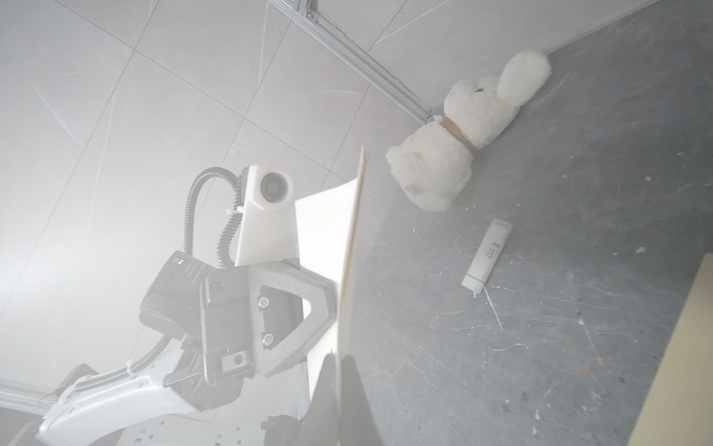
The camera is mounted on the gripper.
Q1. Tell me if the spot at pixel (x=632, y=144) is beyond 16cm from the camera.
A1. yep

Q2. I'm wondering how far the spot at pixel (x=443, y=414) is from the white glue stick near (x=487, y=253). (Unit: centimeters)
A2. 20.2cm

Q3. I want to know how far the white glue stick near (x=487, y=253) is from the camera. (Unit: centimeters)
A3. 33.4cm

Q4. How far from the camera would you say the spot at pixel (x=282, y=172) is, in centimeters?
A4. 19.5cm

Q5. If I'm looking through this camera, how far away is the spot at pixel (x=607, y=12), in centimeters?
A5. 34.8cm

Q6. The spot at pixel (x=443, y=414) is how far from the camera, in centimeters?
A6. 31.8cm

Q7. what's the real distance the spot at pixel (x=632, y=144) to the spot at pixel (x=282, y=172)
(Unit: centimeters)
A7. 36.0cm

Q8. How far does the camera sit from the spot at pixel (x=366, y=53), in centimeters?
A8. 68.0cm

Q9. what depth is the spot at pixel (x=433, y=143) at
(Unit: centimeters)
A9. 43.5cm

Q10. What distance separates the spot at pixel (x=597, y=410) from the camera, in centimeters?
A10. 20.7cm

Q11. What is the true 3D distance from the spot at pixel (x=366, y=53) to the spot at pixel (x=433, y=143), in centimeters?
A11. 39.9cm

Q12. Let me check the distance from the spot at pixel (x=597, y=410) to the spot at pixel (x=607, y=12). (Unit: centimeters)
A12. 46.9cm

